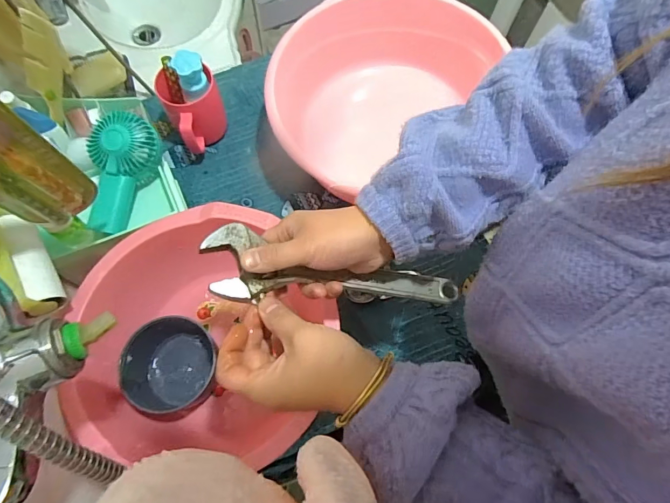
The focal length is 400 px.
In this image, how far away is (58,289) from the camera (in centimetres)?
39.3

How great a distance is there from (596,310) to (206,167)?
1.828ft

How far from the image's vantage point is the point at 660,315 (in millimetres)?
184

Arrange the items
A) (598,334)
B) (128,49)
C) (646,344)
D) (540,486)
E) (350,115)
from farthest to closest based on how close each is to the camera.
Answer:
1. (128,49)
2. (350,115)
3. (540,486)
4. (598,334)
5. (646,344)

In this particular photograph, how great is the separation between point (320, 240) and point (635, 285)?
0.200 m

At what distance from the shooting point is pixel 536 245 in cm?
26.7

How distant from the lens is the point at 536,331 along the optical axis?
258 mm

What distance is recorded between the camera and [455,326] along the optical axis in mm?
542

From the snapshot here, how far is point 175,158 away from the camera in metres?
0.630

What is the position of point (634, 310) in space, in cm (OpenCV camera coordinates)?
(14.7, 2.9, 19.9)

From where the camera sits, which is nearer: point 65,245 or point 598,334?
point 598,334

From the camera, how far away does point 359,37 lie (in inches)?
24.61

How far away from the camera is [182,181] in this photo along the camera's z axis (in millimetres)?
615

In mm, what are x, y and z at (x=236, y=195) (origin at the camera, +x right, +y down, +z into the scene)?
(-149, -85, 614)

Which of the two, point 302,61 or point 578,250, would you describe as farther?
point 302,61

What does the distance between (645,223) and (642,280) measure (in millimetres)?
28

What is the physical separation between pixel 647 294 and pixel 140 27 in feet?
3.494

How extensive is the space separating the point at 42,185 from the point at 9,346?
140 millimetres

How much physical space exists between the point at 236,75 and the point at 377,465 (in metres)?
0.629

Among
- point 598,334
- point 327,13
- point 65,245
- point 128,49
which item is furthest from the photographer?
point 128,49

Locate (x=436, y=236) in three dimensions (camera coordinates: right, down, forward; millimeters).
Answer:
(79, -12, 317)

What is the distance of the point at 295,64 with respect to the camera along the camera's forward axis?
0.572 m

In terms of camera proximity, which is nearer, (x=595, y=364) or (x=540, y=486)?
(x=595, y=364)
